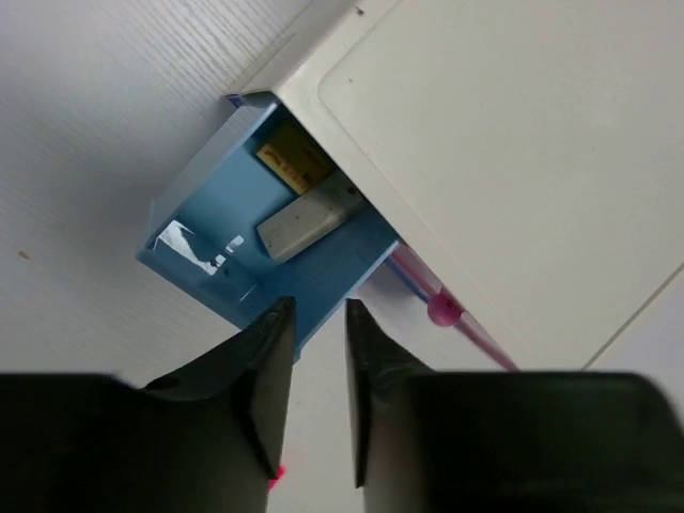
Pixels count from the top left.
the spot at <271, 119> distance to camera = 19.6cm.
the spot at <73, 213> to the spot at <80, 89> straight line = 7.5cm.
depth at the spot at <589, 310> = 21.9cm.
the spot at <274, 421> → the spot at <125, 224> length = 21.7cm.
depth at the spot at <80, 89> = 24.4cm.
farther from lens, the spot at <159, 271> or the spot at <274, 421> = The spot at <159, 271>.
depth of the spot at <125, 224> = 27.7cm.
